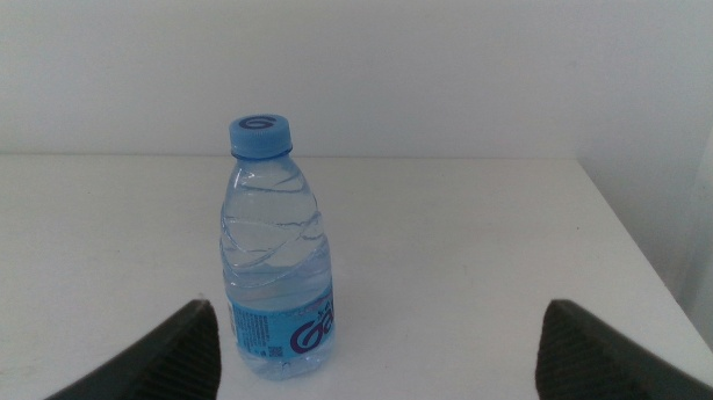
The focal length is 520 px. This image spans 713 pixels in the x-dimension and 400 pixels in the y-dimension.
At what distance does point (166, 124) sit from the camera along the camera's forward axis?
640 millimetres

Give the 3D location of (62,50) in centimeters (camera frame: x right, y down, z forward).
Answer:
(-33.9, -17.3, 60.1)

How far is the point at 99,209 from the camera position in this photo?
0.533 metres

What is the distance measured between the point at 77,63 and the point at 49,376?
407 mm

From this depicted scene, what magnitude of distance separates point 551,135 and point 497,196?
0.421 feet

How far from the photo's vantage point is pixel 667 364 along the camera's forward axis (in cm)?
8.8

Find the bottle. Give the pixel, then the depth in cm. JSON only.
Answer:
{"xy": [276, 257], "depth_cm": 28.6}

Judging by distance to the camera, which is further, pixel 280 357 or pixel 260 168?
pixel 280 357

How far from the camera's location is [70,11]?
0.578m

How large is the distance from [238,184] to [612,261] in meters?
0.335

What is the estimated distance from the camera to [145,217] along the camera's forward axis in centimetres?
51.8

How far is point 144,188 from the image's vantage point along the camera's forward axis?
578mm

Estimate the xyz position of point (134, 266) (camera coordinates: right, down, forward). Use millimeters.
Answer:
(-189, 56, 443)

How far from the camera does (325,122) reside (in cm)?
63.1

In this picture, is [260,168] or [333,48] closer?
[260,168]

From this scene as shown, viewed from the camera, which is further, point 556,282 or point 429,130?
point 429,130

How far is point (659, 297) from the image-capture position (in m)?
0.408

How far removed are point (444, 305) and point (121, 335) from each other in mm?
234
